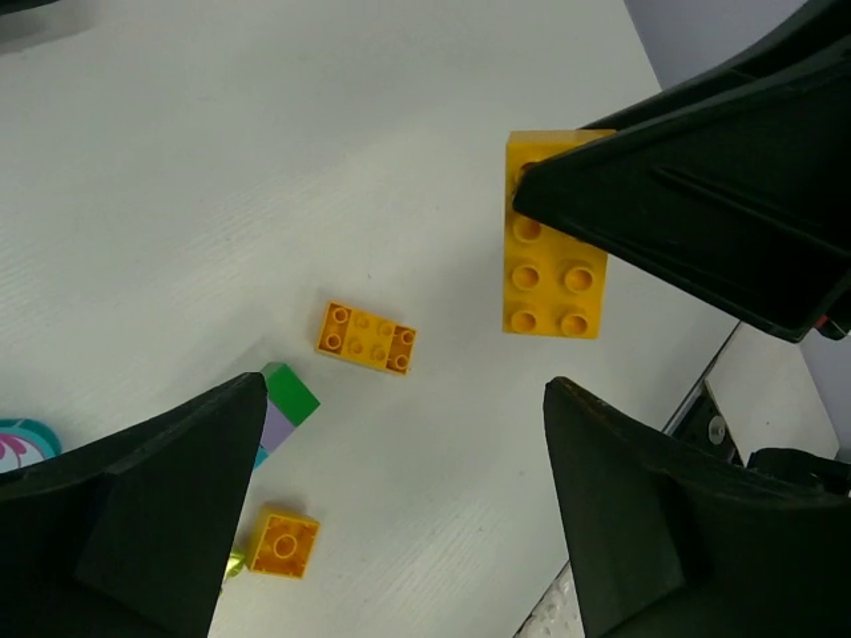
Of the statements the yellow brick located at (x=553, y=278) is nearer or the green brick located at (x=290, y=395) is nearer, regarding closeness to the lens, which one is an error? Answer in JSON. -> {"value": "the green brick is nearer"}
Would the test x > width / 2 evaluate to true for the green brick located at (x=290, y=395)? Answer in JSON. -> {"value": "no"}
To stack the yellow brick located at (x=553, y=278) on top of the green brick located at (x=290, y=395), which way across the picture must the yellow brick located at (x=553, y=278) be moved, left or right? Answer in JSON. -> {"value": "left"}
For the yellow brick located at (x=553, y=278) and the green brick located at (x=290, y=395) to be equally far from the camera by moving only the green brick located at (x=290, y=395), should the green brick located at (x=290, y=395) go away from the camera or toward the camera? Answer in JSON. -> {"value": "toward the camera"}
